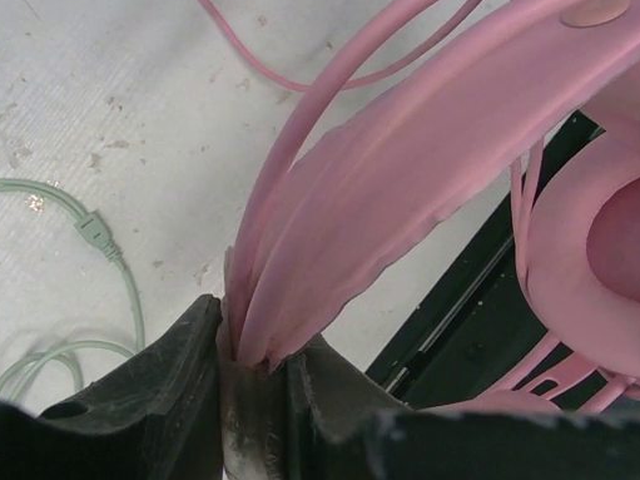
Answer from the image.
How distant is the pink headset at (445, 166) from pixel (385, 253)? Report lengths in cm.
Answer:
approx 2 centimeters
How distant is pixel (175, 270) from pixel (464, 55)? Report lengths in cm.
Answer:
approx 24 centimeters
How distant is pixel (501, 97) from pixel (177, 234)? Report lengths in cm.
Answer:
approx 24 centimeters
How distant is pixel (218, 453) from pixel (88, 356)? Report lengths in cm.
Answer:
approx 24 centimeters
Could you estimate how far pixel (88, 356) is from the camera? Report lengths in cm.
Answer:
31 centimeters or so.
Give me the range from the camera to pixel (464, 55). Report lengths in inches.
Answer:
The camera is 4 inches from pixel (464, 55).
